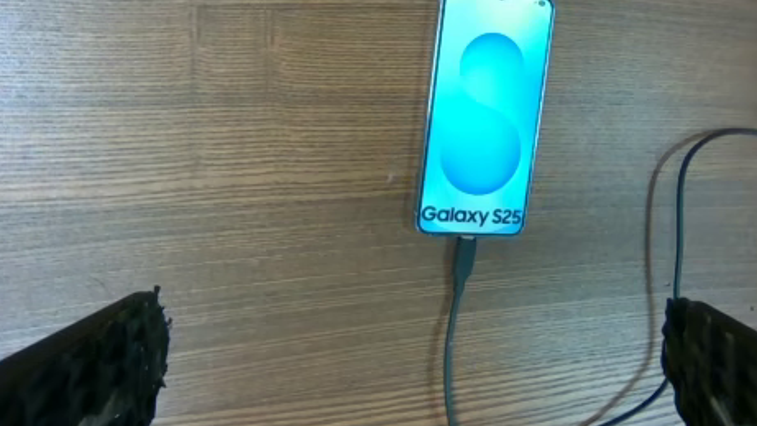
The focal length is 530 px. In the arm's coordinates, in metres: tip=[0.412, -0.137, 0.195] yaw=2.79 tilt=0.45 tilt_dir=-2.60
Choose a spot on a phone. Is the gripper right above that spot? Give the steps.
Phone: pixel (495, 20)
Going straight down, the gripper lands at: (311, 155)
Error right in the picture: about 0.104 m
Error up in the picture: about 0.077 m
Picture right, in the arm's axes = (cos(yaw), sin(yaw)) = (cos(2.79), sin(2.79)) = (-0.939, 0.344)
Picture up, in the arm's axes = (-sin(yaw), cos(yaw)) = (-0.344, -0.939)
Move = error right * picture right + error up * picture up = 0.104 * (-0.939, 0.344) + 0.077 * (-0.344, -0.939) = (-0.124, -0.037) m
Target = tip + move = (0.412, -0.137) + (-0.124, -0.037) = (0.288, -0.174) m
Distance to move = sqrt((-0.124)^2 + (-0.037)^2) = 0.129 m
Lined up (within 0.02 m)? 0.129 >= 0.02, so no
